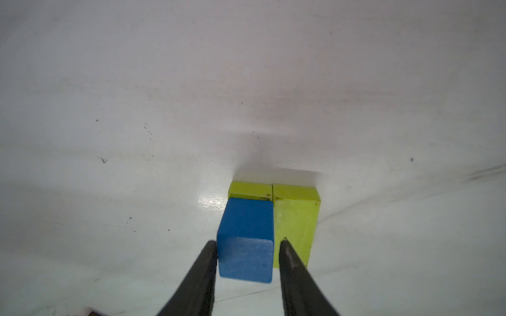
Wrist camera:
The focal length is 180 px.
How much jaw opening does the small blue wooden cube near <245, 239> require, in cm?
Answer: 2.8 cm
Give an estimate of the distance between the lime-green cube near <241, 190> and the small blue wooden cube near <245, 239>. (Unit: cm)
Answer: 3.6 cm
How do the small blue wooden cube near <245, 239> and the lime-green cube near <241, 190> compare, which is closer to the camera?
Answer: the small blue wooden cube
